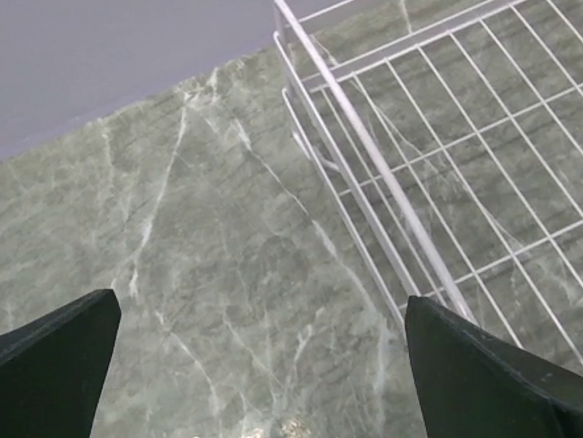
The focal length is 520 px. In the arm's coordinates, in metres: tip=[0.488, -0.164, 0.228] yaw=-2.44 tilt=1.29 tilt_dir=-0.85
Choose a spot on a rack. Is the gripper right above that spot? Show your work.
Rack: pixel (507, 153)
Going straight down, the gripper lands at: (301, 396)
Offset right in the picture ≈ 0.157 m
Offset up in the picture ≈ 0.175 m
Picture right, in the arm's axes = (cos(yaw), sin(yaw)) = (cos(-2.44), sin(-2.44)) = (-0.764, -0.645)
Picture up, in the arm's axes = (-sin(yaw), cos(yaw)) = (0.645, -0.764)
Move = offset right × picture right + offset up × picture up = 0.157 × (-0.764, -0.645) + 0.175 × (0.645, -0.764) = (-0.007, -0.235) m
Goal = tip + move = (0.488, -0.164) + (-0.007, -0.235) = (0.481, -0.399) m
Length of the move = √((-0.007)² + (-0.235)²) = 0.235 m
Lined up (within 0.02 m)? 0.235 ≥ 0.02, so no
